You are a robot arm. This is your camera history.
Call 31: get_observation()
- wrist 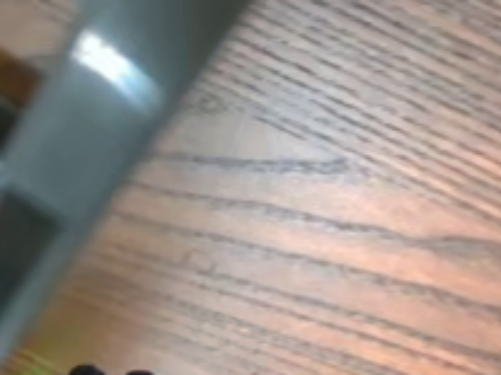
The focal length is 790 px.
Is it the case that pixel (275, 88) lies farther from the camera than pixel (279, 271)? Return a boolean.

False

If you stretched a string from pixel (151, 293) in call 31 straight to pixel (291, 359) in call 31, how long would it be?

About 0.043 meters.

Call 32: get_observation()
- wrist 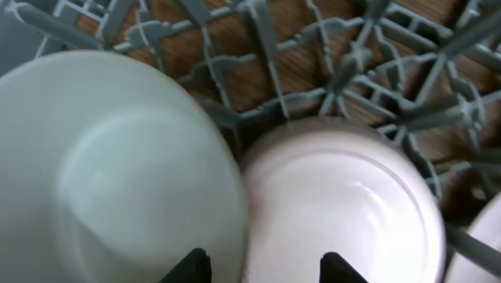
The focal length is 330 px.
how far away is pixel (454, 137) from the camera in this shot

About 0.216 meters.

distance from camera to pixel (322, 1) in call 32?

About 0.231 meters.

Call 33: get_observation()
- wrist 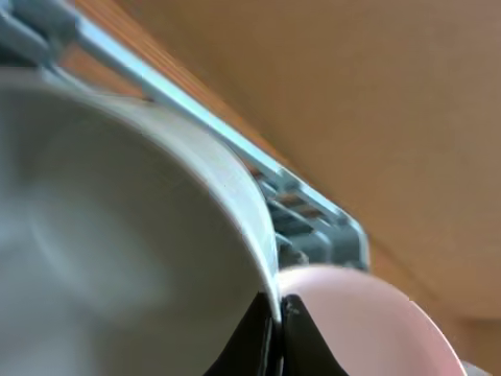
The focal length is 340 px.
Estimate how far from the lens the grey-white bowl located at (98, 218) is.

About 0.144 meters.

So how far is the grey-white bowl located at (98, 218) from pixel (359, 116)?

About 0.318 meters.

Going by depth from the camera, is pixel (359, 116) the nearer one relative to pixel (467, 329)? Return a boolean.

True

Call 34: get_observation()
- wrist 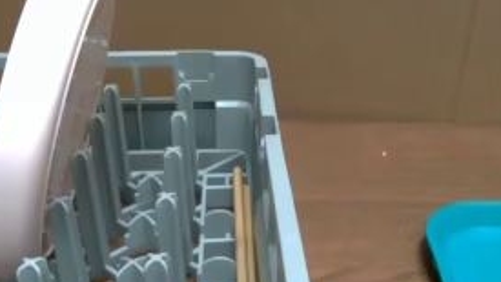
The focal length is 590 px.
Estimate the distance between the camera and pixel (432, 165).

About 0.526 meters.

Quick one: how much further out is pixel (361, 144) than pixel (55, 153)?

About 0.298 meters.

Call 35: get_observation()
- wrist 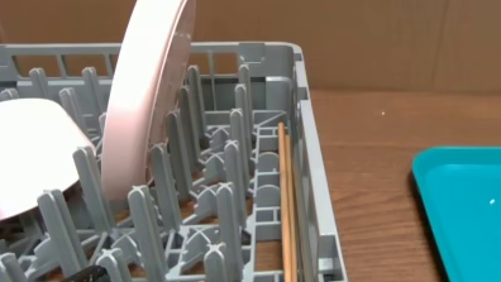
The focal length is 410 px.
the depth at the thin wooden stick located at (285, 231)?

About 0.314 meters.

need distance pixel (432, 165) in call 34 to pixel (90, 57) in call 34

About 0.338 meters.

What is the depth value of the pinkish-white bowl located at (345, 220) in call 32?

About 0.139 meters.

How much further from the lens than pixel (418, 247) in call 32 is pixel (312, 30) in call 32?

About 0.085 meters.

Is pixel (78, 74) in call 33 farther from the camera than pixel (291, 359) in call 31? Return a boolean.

False

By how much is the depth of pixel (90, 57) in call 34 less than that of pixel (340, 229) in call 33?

0.062 meters.

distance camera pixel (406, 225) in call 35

About 0.345 meters.

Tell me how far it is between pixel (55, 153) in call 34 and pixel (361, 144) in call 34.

About 0.355 meters.

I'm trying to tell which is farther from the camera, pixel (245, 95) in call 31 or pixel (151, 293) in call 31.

Pixel (151, 293) in call 31.

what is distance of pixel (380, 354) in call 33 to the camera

About 0.224 meters.

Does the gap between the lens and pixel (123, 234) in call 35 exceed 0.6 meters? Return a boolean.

False

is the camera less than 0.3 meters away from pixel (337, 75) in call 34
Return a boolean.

False

